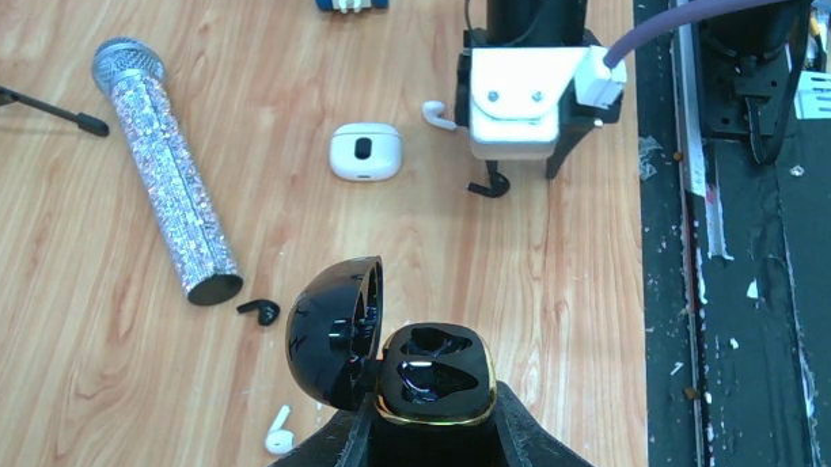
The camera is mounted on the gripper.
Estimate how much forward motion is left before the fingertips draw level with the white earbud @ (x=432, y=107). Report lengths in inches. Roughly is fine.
13 in more.
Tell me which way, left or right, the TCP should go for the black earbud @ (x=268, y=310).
Left!
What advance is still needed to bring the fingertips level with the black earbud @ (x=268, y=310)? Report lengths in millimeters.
About 177 mm along the axis.
